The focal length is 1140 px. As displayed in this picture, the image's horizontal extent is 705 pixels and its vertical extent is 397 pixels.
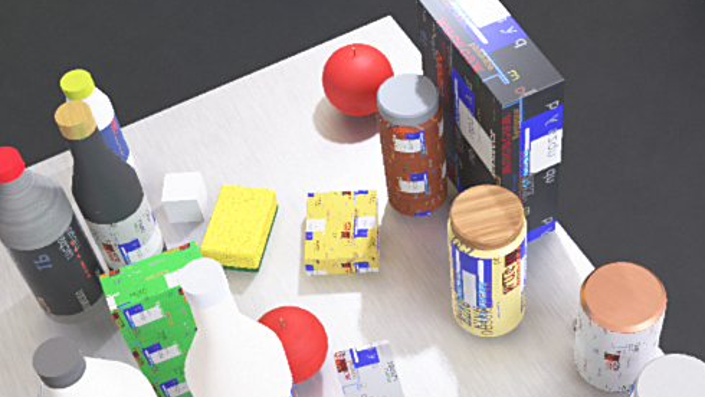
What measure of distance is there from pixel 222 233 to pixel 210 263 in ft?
1.198

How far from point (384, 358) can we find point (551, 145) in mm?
253

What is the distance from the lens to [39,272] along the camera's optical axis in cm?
106.5

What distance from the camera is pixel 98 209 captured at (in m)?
1.039

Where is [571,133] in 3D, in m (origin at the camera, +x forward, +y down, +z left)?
(2.308, -0.135, -0.449)

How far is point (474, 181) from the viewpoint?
111.9 centimetres

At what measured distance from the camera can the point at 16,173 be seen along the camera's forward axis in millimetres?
995

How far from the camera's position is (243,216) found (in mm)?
1156

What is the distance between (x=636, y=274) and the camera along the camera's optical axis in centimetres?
96.5

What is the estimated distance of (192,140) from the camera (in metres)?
1.271

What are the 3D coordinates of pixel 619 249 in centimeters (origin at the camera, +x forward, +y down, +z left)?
(211.3, 9.6, -50.4)

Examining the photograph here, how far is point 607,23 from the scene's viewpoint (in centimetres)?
249.6

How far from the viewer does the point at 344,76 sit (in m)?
1.215

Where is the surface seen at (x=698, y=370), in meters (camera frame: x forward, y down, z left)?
(0.896, 0.139, -0.280)
